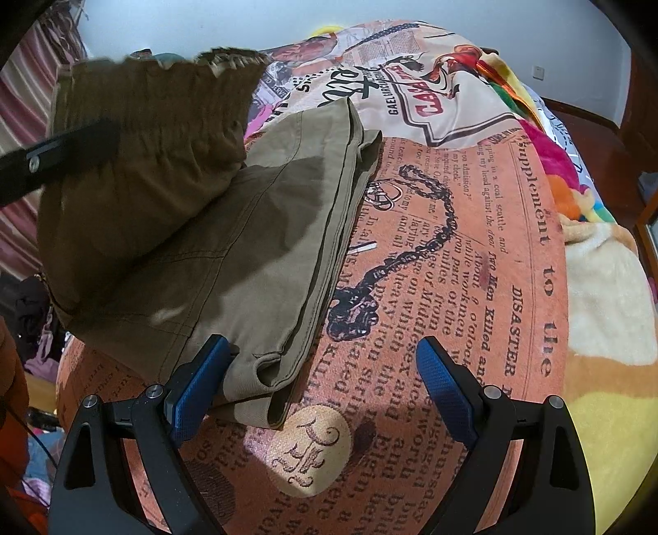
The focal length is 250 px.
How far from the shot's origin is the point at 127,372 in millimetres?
104

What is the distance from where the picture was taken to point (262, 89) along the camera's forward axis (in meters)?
0.538

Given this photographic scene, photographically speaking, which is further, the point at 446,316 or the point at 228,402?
the point at 446,316

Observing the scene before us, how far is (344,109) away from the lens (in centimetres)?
24.3

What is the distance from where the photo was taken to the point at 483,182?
0.678 ft

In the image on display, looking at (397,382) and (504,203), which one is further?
(504,203)

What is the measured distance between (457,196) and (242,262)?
0.197 m

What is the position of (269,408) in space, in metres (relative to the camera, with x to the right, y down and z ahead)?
(-0.022, 0.058, 0.097)

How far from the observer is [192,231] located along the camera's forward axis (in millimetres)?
152

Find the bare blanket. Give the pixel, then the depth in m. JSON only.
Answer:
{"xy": [473, 247], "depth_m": 0.159}

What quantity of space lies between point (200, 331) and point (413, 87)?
393 mm

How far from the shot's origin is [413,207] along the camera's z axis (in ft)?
0.614

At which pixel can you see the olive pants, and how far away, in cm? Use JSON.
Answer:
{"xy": [230, 231], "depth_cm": 15.0}

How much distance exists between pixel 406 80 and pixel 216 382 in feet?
1.414

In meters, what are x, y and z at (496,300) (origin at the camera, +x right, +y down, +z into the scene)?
(0.113, 0.018, 0.135)

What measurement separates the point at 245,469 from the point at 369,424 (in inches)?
2.20

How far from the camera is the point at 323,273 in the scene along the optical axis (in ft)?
0.447

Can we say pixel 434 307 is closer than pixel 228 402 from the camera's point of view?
No

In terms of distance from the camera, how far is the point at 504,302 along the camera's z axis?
0.134m
